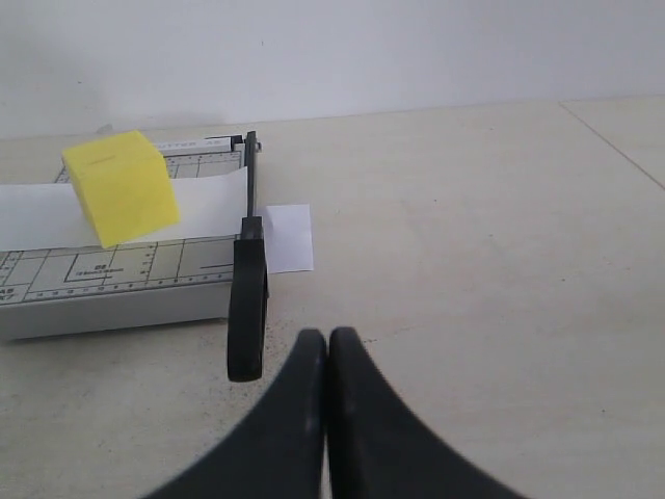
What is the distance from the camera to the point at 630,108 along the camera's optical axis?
654 mm

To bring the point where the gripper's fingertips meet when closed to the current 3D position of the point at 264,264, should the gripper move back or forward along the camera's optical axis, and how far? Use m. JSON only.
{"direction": "forward", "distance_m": 0.213}

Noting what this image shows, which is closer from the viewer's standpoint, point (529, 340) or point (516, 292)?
point (529, 340)

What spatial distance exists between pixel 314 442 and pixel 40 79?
0.67 meters

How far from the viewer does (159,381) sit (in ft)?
1.10

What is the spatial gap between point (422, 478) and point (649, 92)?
0.78 metres

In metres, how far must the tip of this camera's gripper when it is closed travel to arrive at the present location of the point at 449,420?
0.21

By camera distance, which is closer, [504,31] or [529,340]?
[529,340]

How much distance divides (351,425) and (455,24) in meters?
0.62

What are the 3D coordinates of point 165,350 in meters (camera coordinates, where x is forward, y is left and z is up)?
(0.357, 0.115, -0.085)

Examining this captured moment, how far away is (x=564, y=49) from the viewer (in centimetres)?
64.3

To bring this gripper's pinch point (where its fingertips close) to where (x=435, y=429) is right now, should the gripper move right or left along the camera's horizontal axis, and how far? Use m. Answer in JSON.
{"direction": "right", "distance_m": 0.062}

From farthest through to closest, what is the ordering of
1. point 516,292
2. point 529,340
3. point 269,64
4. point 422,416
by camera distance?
1. point 269,64
2. point 516,292
3. point 529,340
4. point 422,416

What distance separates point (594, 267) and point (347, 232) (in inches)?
7.99

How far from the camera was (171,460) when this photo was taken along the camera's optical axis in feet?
0.96

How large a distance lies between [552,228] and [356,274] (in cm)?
18.3

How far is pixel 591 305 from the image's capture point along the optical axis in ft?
1.23

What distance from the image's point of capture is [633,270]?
1.326 ft

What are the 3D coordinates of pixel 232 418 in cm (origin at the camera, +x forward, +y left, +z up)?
(31.2, 6.0, -11.5)

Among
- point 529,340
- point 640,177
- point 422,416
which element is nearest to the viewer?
point 422,416

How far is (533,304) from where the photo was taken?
0.38 m

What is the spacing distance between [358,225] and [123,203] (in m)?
0.20

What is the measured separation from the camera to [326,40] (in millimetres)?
610

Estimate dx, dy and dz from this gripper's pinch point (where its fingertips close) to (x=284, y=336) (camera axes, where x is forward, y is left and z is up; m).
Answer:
(0.244, 0.033, -0.045)

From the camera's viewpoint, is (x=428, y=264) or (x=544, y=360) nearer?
(x=544, y=360)

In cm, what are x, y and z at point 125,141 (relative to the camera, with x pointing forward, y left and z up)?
(40.7, 16.2, 6.8)

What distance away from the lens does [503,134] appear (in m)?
0.61
